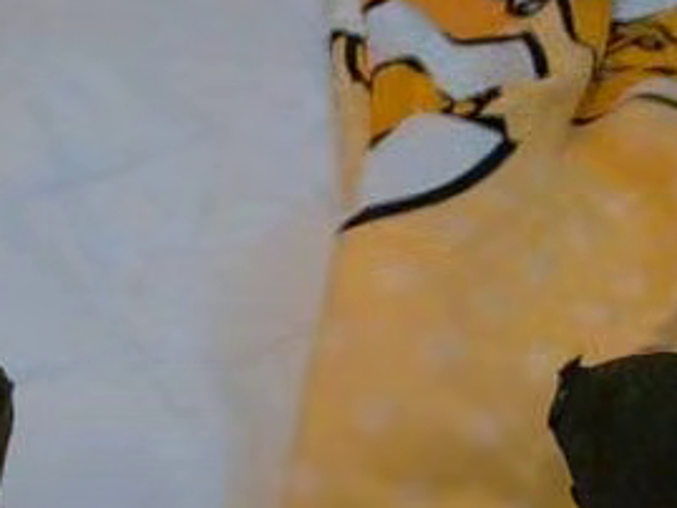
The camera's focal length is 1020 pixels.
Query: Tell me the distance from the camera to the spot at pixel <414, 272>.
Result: approximately 313 mm
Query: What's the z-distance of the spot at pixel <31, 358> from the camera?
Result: approximately 329 mm
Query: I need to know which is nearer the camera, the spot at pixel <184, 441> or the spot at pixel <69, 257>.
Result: the spot at pixel <184, 441>
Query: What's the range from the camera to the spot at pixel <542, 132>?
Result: approximately 383 mm
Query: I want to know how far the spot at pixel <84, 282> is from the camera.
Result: approximately 358 mm
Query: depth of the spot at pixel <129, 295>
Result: approximately 355 mm
